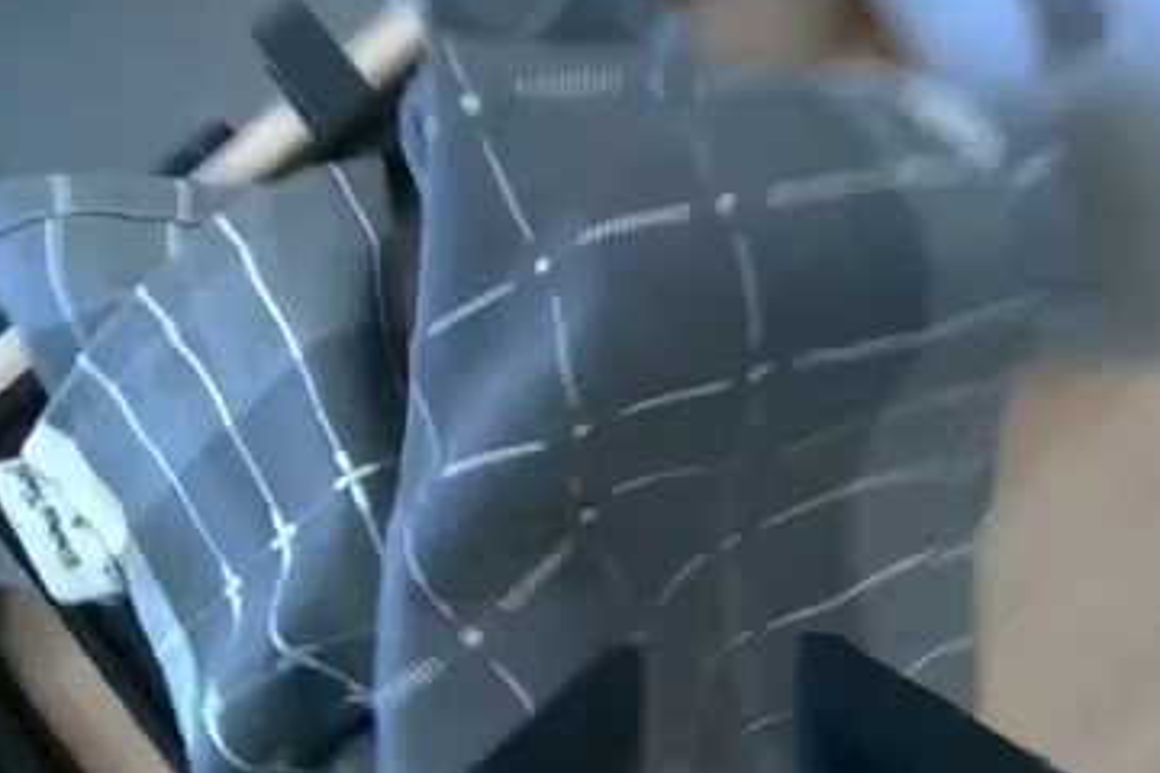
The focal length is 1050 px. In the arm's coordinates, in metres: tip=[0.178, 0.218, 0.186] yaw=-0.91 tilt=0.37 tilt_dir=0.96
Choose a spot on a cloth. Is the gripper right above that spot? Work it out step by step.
Cloth: pixel (691, 230)
Spot straight below the gripper: (762, 568)
Offset right in the picture: about -0.006 m
Offset up in the picture: about 0.049 m
Picture right, in the arm's axes = (cos(yaw), sin(yaw)) = (cos(-0.91), sin(-0.91)) = (0.614, -0.790)
Picture up, in the arm's axes = (-sin(yaw), cos(yaw)) = (0.790, 0.614)
Move = offset right * picture right + offset up * picture up = -0.006 * (0.614, -0.790) + 0.049 * (0.790, 0.614) = (0.035, 0.035) m
Goal = tip + move = (0.178, 0.218) + (0.035, 0.035) = (0.213, 0.253) m
Length of the move = sqrt(0.035^2 + 0.035^2) = 0.049 m
Lined up (within 0.02 m)? 0.049 >= 0.02, so no
